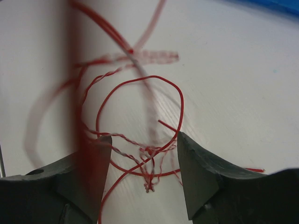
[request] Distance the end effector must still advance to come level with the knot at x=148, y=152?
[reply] Around 1.4in to go.
